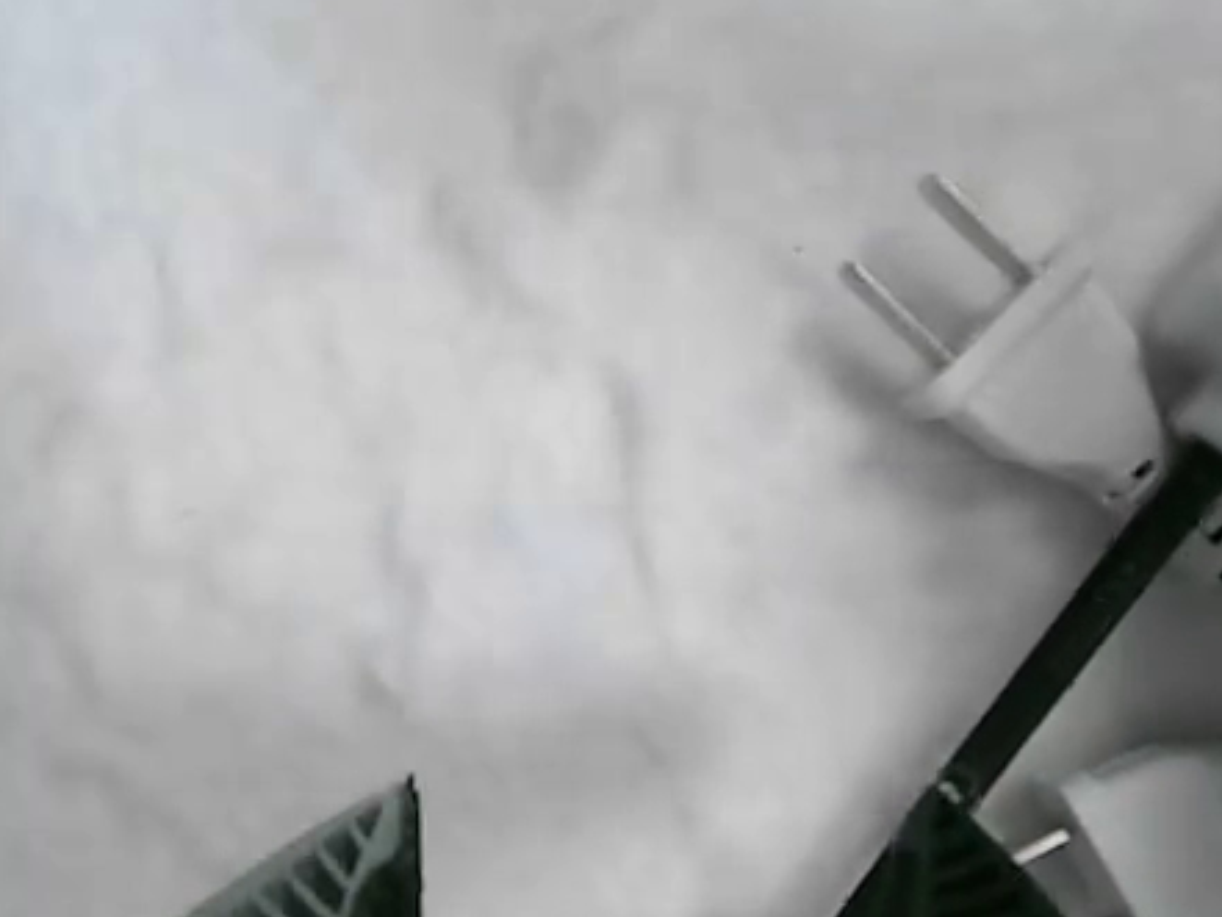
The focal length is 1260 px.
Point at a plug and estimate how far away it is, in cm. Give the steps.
Pixel: (1051, 392)
Opposite edges: (968, 435), (1065, 248)
Size in pixels = √((1065 − 968)² + (435 − 248)²) = 211 px
Real size ≈ 2.0 cm
Depth = focal length × real size / size in pixels = 1260 × 2.0 / 211 = 11.9 cm
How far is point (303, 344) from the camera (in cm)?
14.0
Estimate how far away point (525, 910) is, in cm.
14.1
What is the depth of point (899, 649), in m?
0.13
